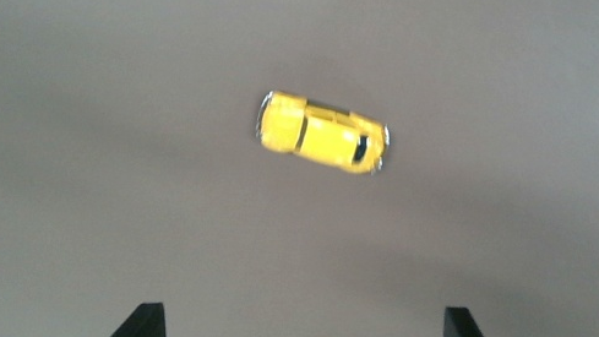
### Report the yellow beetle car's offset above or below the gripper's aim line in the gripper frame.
4.1 centimetres up.

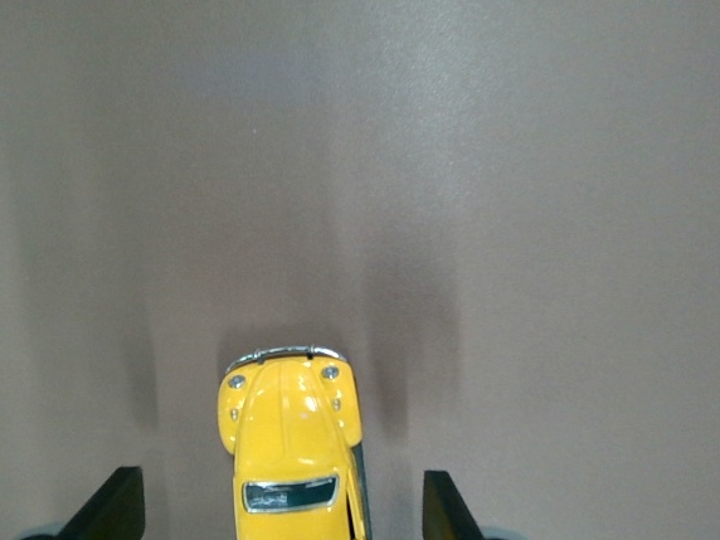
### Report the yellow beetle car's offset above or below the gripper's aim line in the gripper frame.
2.7 centimetres up.

